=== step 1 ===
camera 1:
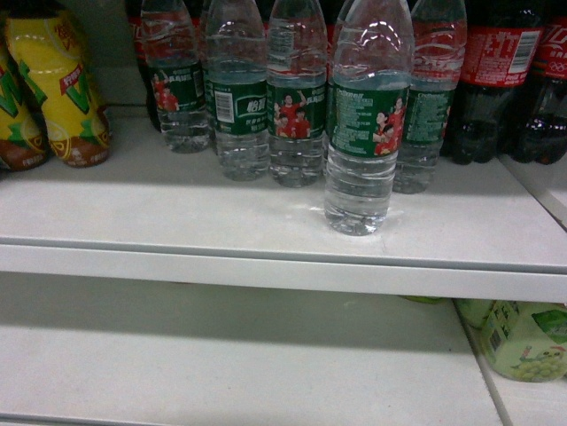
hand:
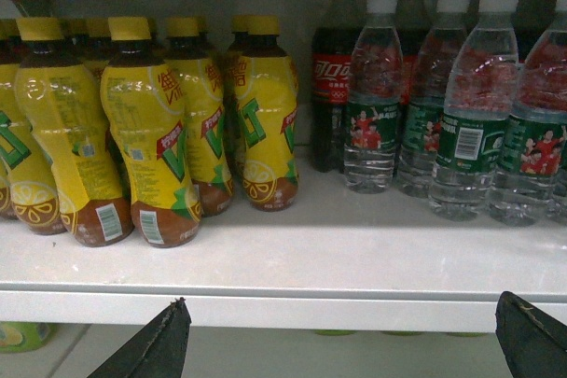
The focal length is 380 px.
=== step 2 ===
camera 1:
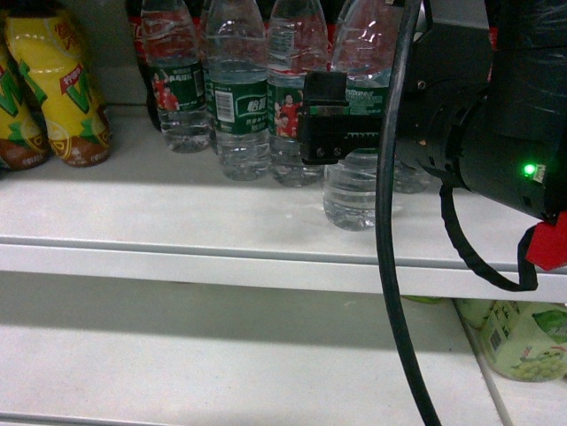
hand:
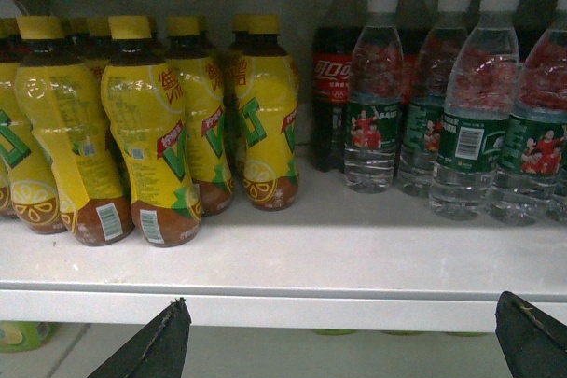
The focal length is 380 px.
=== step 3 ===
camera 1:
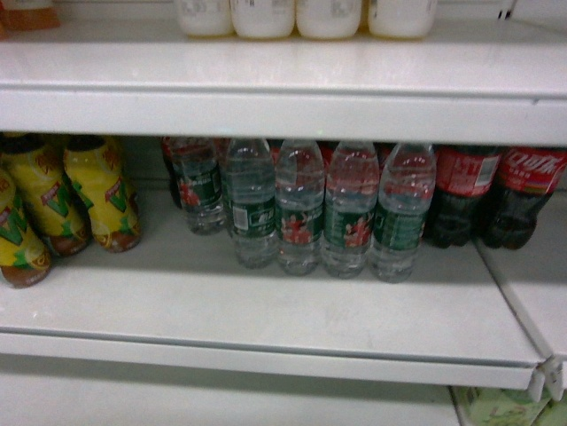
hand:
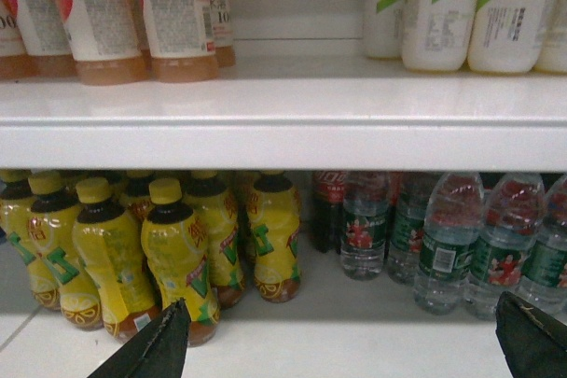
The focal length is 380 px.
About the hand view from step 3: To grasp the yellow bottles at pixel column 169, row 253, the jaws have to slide left.
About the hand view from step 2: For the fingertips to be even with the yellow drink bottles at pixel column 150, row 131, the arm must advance 23.9 centimeters.
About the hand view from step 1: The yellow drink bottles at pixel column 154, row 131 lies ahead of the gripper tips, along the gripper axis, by 24.1 centimeters.
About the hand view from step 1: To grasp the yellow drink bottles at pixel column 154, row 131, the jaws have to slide left.
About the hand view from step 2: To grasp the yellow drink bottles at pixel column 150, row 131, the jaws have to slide left.
